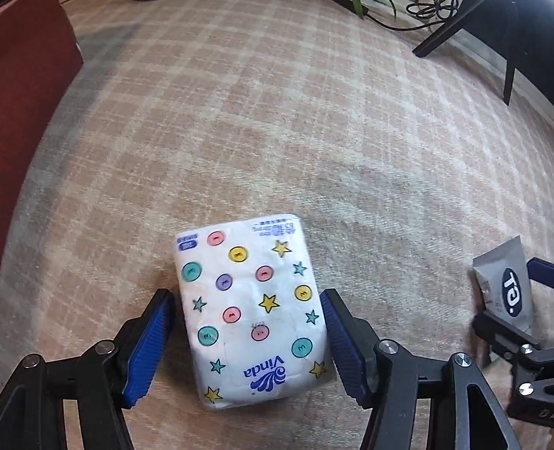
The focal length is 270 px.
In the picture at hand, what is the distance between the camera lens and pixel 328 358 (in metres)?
0.10

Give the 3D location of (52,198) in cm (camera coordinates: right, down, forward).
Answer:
(-13.9, -1.7, 12.7)

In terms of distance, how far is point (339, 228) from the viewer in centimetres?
14.5

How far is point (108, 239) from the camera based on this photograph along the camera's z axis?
124 mm

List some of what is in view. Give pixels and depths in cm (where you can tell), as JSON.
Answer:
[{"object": "white tissue pack", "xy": [252, 318], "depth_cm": 9.4}, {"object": "pouch", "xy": [504, 282]}]

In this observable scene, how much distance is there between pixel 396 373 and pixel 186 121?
17.1cm

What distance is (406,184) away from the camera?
16.4 centimetres

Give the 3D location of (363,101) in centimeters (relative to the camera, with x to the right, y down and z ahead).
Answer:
(6.9, -9.4, 18.9)

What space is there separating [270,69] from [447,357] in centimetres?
23.5

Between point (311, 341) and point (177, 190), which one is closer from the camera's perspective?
point (311, 341)

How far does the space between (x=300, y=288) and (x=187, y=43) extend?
0.737ft

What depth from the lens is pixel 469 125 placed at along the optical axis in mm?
209

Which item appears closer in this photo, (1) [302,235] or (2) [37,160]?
(1) [302,235]

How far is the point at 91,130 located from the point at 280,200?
0.14m

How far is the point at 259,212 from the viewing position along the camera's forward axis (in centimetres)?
14.2

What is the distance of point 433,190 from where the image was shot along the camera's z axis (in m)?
0.17

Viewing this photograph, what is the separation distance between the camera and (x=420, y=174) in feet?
0.56
